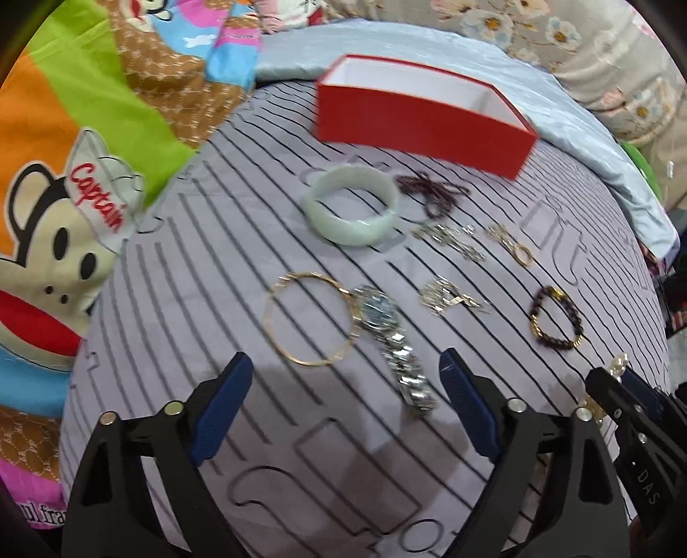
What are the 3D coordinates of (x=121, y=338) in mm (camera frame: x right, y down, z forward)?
(-159, 43, 135)

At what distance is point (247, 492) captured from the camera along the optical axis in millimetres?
101

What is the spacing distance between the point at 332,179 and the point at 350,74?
9.97 inches

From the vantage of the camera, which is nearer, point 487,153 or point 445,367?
point 445,367

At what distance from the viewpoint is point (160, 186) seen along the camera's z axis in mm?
234

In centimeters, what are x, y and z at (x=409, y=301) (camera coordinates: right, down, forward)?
(4.2, 1.4, 16.5)

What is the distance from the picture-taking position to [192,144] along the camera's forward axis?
0.313 meters

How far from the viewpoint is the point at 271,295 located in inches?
6.38

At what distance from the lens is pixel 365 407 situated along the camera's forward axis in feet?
0.432

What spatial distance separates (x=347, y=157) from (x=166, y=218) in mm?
175

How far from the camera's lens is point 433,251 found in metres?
0.184

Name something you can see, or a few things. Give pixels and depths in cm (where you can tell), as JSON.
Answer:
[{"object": "dark bead bracelet", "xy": [556, 318]}, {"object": "pale jade bangle", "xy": [352, 206]}, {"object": "thin gold bangle", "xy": [311, 320]}, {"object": "silver wristwatch", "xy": [389, 339], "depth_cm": 15.2}]

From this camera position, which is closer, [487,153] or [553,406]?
[553,406]

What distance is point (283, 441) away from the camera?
120mm

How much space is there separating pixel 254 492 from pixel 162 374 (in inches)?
3.57

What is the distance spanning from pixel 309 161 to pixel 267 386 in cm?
19.4

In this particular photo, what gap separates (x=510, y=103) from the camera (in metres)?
0.232

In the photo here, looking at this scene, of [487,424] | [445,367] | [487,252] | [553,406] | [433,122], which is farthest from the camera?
[433,122]
